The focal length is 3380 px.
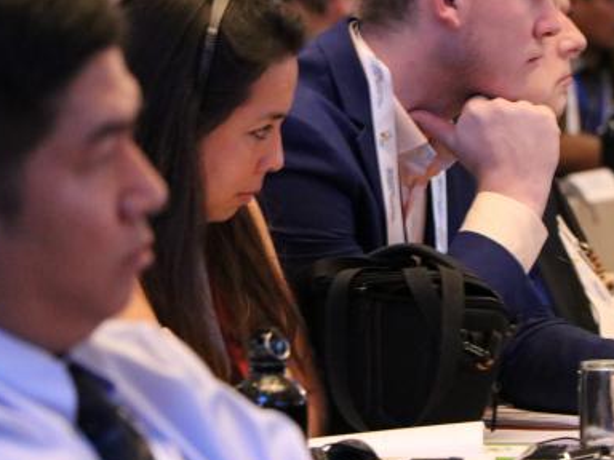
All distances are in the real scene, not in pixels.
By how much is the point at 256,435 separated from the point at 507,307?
246 centimetres

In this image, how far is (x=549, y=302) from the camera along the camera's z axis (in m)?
5.64

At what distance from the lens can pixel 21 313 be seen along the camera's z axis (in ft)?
7.42

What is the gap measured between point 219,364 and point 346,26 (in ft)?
5.21

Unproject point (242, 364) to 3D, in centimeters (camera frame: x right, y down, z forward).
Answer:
(-9, 18, 453)

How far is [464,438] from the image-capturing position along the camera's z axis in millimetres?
4173

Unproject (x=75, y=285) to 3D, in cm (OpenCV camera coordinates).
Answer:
(-15, 4, 226)

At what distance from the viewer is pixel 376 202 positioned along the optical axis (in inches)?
210

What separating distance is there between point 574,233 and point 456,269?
1548 millimetres

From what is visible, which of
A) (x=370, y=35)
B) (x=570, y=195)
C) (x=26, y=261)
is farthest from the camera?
(x=570, y=195)

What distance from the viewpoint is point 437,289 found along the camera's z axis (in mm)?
4631

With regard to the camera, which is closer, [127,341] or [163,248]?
[127,341]

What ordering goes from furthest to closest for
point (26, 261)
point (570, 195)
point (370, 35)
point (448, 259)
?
1. point (570, 195)
2. point (370, 35)
3. point (448, 259)
4. point (26, 261)

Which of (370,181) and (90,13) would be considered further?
(370,181)

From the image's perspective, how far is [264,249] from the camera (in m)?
4.64

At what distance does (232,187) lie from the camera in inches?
172

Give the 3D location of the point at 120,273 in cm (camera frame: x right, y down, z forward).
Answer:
(-13, 3, 227)

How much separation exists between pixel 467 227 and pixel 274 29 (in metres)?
0.67

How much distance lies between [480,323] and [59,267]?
2.42 m

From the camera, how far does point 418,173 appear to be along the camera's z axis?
5448 millimetres

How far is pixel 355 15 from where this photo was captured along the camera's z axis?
5.80m

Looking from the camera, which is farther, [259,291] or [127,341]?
[259,291]

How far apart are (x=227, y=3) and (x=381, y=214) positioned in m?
0.92
